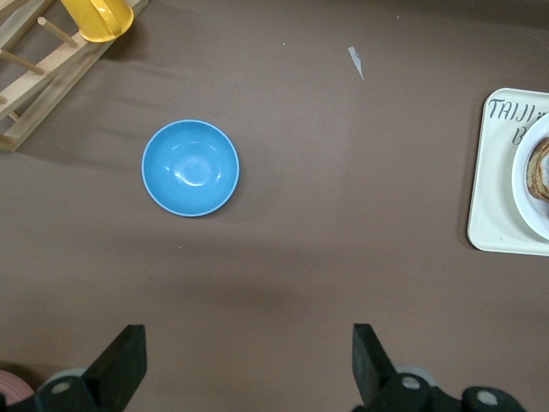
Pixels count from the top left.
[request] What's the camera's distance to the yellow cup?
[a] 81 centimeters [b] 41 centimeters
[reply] [b]
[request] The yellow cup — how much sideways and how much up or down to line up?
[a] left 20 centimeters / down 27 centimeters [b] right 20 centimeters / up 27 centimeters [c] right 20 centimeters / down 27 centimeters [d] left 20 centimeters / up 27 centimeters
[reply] [d]
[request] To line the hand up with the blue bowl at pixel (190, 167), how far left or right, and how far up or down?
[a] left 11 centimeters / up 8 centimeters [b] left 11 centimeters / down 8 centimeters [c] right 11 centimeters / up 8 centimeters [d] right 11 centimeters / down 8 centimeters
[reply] [a]
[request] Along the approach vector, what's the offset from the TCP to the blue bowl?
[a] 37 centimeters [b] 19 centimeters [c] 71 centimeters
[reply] [a]
